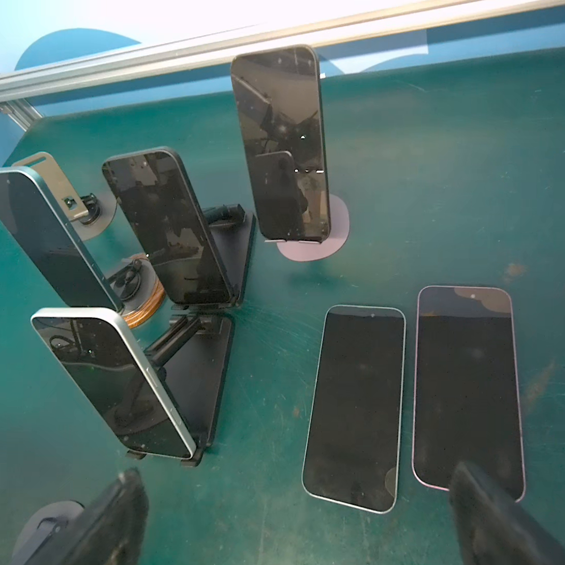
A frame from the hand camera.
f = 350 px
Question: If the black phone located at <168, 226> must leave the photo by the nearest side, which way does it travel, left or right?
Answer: Left.

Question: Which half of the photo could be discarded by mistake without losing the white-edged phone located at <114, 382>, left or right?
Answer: Right.

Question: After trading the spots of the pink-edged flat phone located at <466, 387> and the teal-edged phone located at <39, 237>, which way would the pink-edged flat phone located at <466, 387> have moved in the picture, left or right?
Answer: Left.

